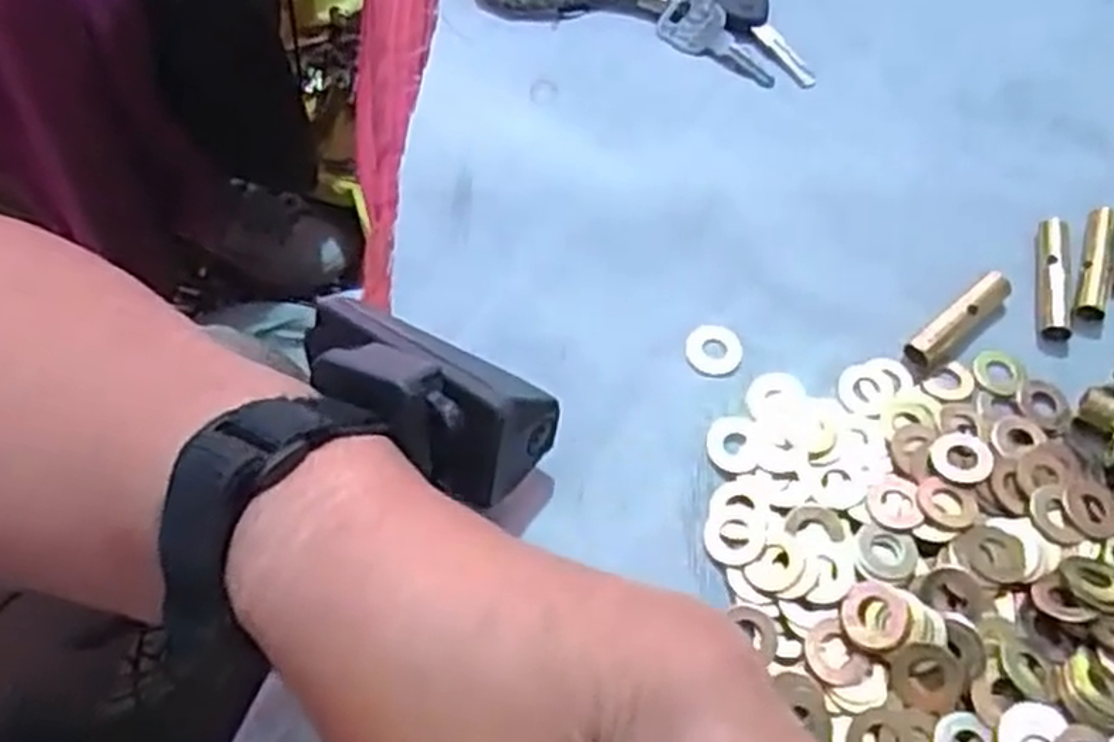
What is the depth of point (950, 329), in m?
0.295
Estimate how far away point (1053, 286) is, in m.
0.307
